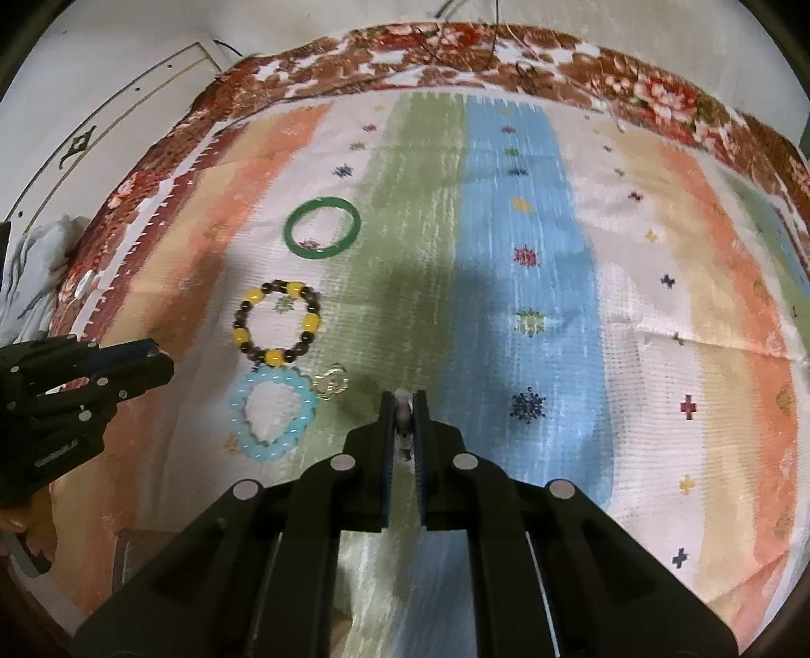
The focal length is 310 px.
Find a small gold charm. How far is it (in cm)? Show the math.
Position in the image: (332, 382)
Endpoints: (315, 391), (347, 373)
Size in pixels = sqrt((347 - 315)^2 + (391 - 373)^2) = 37 px
True size ≈ 2.5 cm
Distance from the camera = focal length * true size / size in pixels = 310 * 2.5 / 37 = 20.9 cm
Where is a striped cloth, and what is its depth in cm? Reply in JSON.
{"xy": [658, 314], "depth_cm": 19.2}
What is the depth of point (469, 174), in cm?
29.1
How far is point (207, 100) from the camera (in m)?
0.57
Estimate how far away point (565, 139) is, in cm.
31.8
